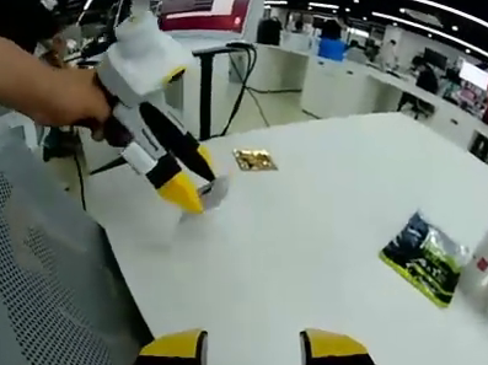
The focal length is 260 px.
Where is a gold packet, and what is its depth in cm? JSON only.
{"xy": [248, 159], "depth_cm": 44.3}
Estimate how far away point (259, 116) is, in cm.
276.5
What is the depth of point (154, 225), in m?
0.300
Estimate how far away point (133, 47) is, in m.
0.165
